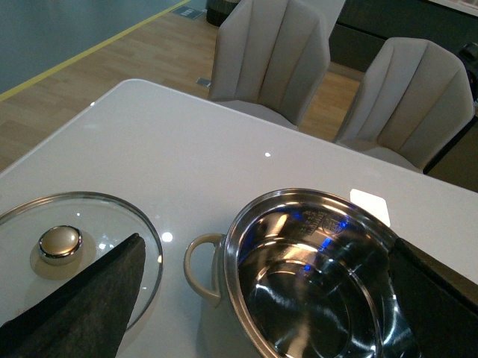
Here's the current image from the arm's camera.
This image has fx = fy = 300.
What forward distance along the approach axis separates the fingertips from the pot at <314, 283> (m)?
Roughly 0.200m.
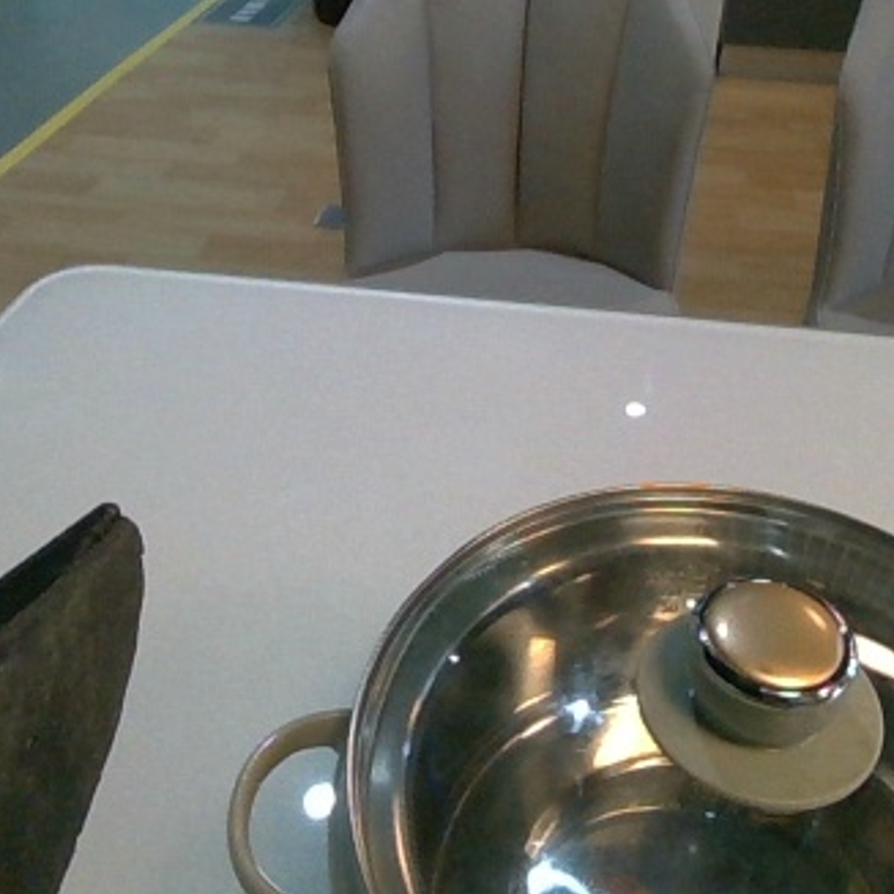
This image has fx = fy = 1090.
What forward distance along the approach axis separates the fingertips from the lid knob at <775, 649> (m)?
Roughly 0.133m.
